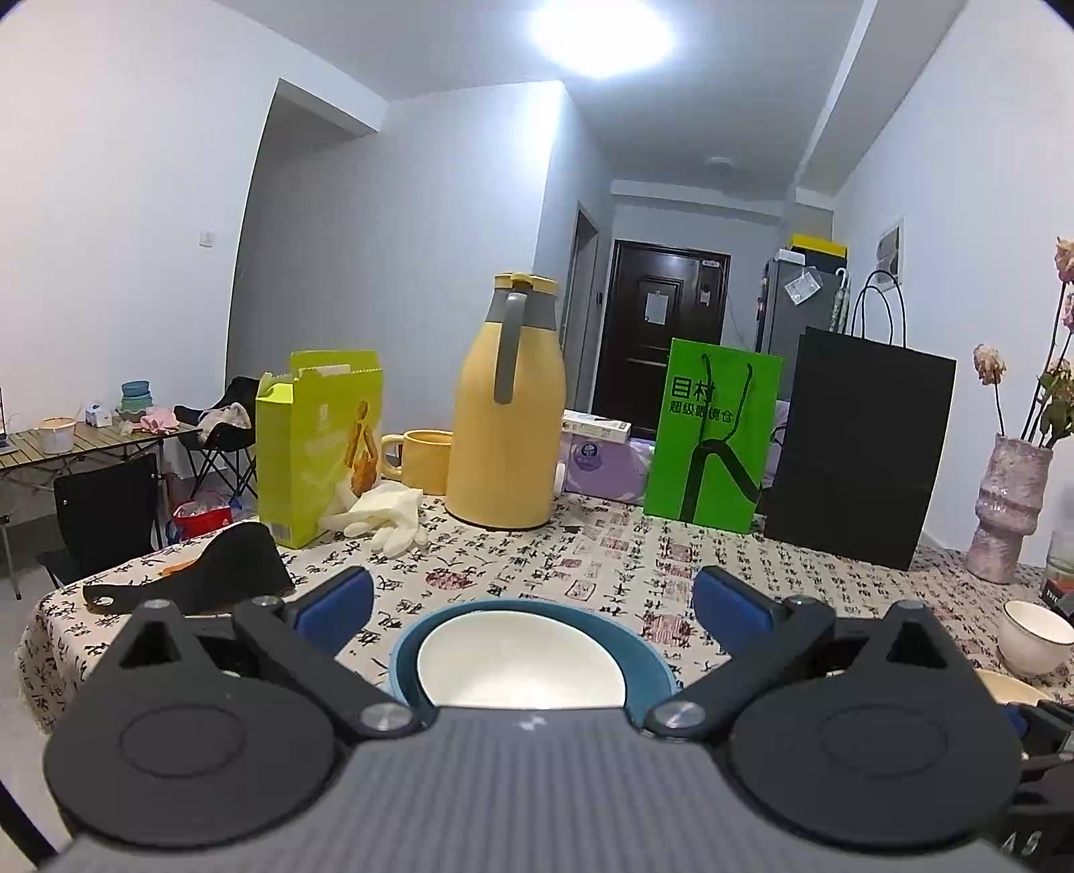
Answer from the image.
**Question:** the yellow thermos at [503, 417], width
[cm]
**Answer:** 14.0

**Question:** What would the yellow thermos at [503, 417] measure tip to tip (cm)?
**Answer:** 32.7

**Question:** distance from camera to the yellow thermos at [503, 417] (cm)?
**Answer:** 61.5

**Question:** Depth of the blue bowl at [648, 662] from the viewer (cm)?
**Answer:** 27.7

